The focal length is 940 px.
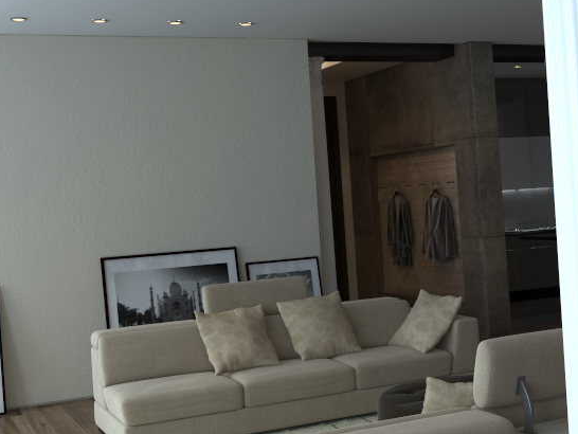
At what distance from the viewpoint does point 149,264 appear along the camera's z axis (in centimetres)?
803

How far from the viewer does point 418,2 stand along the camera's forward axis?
285 inches

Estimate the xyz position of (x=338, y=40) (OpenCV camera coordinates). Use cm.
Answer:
(47, -167, 883)

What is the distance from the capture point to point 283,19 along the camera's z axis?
25.1 feet

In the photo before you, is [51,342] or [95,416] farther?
[51,342]

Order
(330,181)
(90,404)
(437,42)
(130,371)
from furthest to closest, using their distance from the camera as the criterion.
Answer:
(330,181) → (437,42) → (90,404) → (130,371)

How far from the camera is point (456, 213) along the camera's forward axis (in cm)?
993

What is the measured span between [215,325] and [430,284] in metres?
4.57

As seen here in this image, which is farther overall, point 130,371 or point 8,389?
point 8,389

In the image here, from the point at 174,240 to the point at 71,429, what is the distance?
1.95 m

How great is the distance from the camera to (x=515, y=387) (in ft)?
11.5

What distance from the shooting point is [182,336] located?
6.53m

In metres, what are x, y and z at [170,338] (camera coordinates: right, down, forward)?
(-0.80, 0.82, 6.49)

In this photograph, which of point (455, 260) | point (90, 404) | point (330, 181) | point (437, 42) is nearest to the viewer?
point (90, 404)

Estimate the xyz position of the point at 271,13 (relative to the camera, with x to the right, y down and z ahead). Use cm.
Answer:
(-14, -161, 736)

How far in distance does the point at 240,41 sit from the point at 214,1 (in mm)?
1560

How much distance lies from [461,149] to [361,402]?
3976mm

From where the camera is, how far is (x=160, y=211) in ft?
26.6

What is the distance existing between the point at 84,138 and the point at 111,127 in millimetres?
245

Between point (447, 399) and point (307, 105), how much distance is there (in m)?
5.31

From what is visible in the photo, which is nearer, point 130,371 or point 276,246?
point 130,371

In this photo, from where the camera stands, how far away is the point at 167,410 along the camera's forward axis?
5.85m

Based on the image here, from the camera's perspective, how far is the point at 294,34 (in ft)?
27.4
